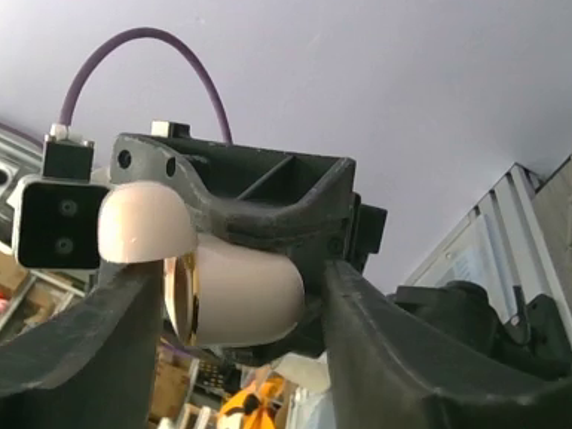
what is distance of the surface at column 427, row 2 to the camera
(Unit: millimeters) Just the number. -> 604
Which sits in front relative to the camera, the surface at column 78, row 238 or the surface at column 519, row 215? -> surface at column 78, row 238
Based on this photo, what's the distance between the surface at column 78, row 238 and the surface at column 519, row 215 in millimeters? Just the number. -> 516
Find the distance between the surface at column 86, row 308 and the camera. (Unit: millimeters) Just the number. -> 102
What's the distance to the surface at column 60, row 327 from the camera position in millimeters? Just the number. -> 93
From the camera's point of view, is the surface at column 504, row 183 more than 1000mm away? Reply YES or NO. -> NO
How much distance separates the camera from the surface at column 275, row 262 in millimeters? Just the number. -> 135
